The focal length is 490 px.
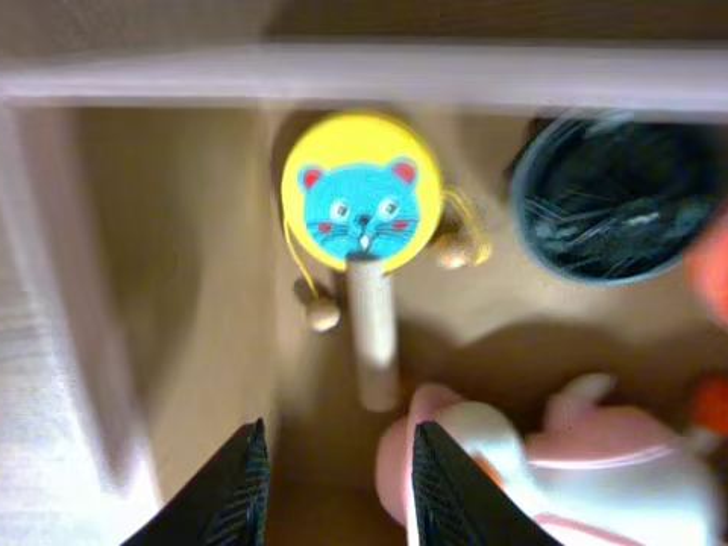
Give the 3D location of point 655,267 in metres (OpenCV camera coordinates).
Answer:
(0.079, -0.001, 0.136)

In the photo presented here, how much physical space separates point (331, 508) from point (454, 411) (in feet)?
0.304

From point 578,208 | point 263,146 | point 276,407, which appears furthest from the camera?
point 276,407

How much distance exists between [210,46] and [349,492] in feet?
0.622

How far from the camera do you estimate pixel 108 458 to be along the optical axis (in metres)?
0.242

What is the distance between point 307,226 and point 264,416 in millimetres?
98

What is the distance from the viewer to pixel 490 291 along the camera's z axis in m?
0.170

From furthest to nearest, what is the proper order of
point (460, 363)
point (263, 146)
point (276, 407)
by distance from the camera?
point (276, 407) > point (460, 363) > point (263, 146)

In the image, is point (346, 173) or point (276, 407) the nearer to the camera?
point (346, 173)

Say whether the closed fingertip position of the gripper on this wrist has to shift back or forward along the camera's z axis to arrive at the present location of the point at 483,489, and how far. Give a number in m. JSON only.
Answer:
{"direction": "back", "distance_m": 0.029}

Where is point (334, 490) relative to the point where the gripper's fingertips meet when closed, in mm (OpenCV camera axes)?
(-9, 66, 129)

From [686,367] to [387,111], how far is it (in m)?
0.134

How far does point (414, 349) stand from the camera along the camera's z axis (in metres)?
0.186

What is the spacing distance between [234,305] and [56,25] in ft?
0.361

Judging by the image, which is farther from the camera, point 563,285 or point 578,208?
point 563,285

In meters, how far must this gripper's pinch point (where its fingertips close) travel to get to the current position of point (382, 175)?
0.083

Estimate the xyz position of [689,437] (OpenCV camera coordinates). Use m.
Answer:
(0.108, 0.055, 0.166)

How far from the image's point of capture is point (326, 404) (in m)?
0.204

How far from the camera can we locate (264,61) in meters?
0.148

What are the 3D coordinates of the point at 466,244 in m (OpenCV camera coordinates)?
(0.033, -0.009, 0.162)

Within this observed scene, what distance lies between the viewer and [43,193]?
0.180 m

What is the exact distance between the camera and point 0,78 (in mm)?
162

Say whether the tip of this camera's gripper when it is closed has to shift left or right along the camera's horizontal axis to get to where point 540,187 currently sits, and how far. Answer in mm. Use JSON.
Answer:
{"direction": "right", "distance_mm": 50}

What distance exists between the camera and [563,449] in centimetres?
16.1

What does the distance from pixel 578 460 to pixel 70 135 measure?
202 mm

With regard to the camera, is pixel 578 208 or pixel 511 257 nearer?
pixel 578 208

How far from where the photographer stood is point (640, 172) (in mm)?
126
